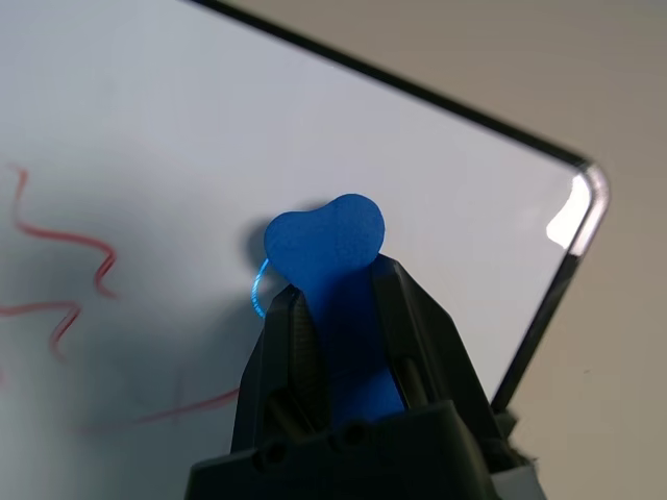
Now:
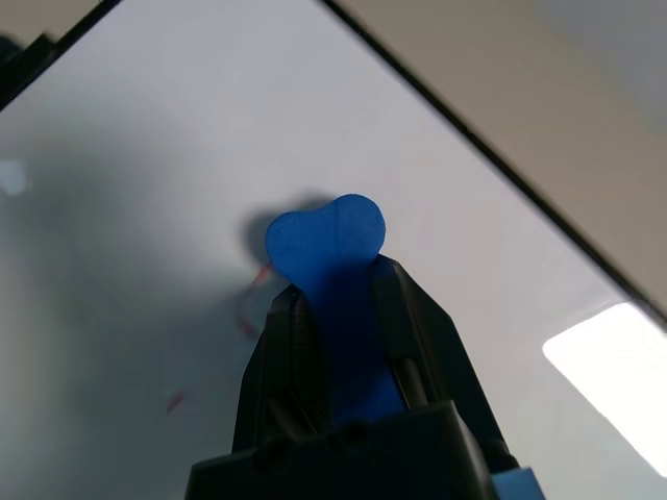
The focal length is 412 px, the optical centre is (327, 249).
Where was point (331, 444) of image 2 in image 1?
on the gripper
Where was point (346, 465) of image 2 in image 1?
on the gripper
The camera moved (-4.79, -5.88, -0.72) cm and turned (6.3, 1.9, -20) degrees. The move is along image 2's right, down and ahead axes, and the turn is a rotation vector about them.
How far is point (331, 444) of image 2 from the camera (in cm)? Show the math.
In image 1: it moves with the camera, so can't triangulate
Depth ≈ 6.5 cm
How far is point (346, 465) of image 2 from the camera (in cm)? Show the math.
In image 1: it moves with the camera, so can't triangulate
Depth ≈ 6.2 cm
